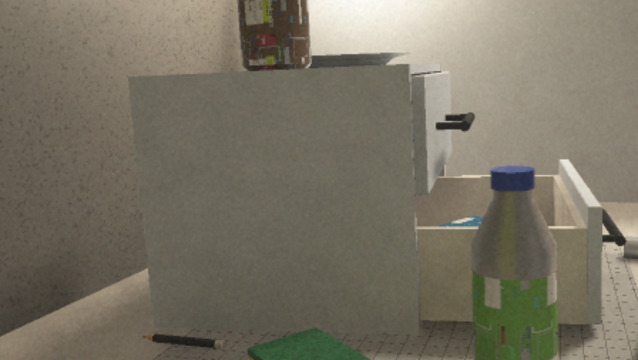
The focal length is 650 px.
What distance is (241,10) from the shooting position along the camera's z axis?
0.637 metres

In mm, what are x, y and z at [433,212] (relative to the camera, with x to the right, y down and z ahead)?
(158, 45, 885)

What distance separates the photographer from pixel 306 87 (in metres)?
0.593

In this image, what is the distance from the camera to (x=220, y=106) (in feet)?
2.031

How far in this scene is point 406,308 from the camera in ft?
1.981

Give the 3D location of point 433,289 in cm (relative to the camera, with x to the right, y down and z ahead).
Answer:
(10.9, 10.3, 60.9)

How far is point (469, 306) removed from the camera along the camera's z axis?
602mm

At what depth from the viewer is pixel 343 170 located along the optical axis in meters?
0.597

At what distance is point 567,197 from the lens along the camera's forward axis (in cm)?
69.7

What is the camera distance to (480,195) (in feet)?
2.833

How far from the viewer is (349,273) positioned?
2.011 ft

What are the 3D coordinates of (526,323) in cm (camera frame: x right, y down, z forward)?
(13.9, 9.6, 42.7)
